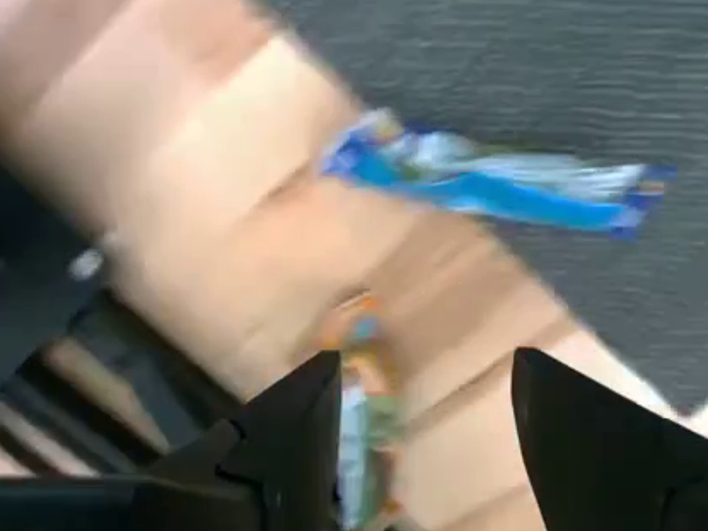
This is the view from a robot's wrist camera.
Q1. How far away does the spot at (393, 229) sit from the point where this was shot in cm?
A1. 25.1 cm

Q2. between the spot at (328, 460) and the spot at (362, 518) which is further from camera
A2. the spot at (362, 518)

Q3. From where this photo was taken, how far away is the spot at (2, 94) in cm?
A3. 23.3 cm

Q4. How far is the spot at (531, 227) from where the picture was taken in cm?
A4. 24.9 cm

